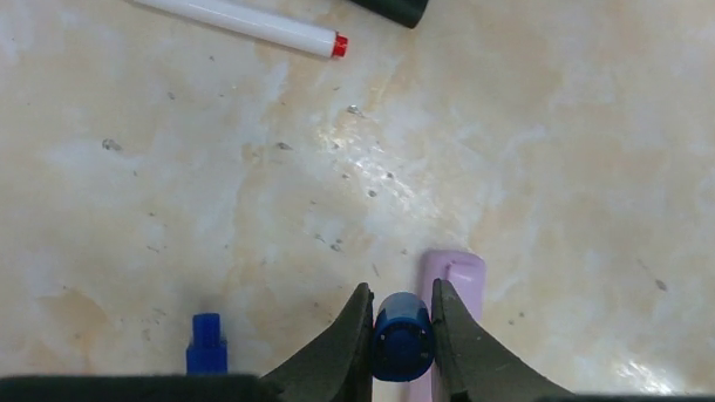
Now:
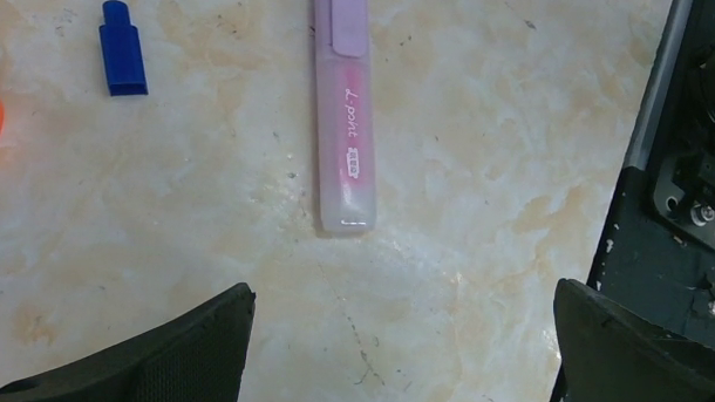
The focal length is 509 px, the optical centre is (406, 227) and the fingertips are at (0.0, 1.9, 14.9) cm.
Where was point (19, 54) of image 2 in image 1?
[102, 364]
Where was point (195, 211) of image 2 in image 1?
out of view
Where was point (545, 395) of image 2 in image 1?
out of view
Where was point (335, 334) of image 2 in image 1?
out of view
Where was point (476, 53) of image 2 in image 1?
[591, 328]
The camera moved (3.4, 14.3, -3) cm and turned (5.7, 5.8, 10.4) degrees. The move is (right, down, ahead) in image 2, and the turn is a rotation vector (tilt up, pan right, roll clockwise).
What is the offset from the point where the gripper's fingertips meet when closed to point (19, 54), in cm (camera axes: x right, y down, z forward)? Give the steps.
Same point in image 1: (102, 364)
Lens distortion: small
Without the rotation = (102, 364) rotated by (-5.7, -5.8, -10.4) degrees = (52, 496)
Parallax in y = 496 - 54 = 442 px
Pixels from centre = 496 - 227 = 269 px
Depth = (focal length * move down - pixels from centre * move ahead) / parallax = (509 * 14.3 - 269 * (-3)) / 442 = (7278.7 - (-807)) / 442 = 8085.7 / 442 = 18.3 cm
Right of the camera: about -14.2 cm
Down from the camera: about -6.3 cm
Offset = (right, down, depth) - fingertips = (-14.2, -6.3, 18.3) - (0.0, 1.9, 14.9) = (-14.2, -8.2, 3.4) cm
Between the fingers? no
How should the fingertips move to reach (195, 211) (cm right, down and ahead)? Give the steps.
Same point in image 1: out of view, so can't triangulate
Estimated depth: about 19.5 cm
Right of the camera = (x - centre x) * depth / focal length = (195 - 406) * 19.5 / 509 = -8.1 cm
Down from the camera = (y - centre y) * depth / focal length = (211 - 227) * 19.5 / 509 = -0.6 cm
Offset = (right, down, depth) - fingertips = (-8.1, -0.6, 19.5) - (0.0, 1.9, 14.9) = (-8.1, -2.5, 4.6) cm
Between the fingers? no
